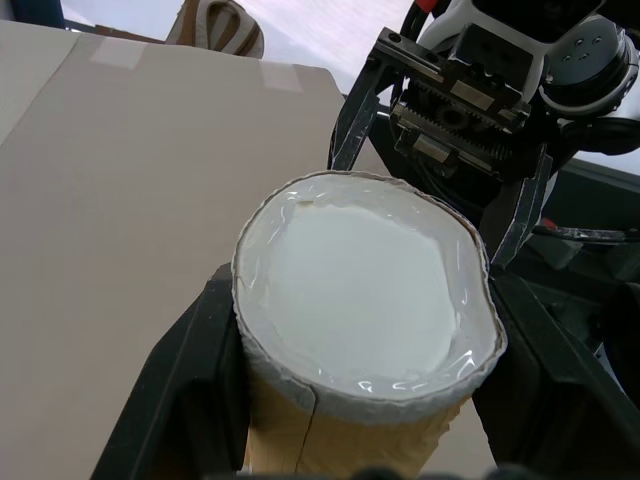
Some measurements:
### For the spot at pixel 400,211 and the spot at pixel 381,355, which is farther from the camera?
spot at pixel 400,211

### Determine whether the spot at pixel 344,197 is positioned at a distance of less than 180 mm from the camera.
yes

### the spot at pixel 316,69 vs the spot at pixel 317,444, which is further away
spot at pixel 316,69

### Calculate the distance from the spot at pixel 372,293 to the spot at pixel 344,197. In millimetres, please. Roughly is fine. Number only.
24

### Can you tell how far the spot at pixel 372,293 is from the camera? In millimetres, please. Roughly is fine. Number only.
74

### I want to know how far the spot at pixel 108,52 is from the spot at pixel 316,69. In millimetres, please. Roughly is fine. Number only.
323

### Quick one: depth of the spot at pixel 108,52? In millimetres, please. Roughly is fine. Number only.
547

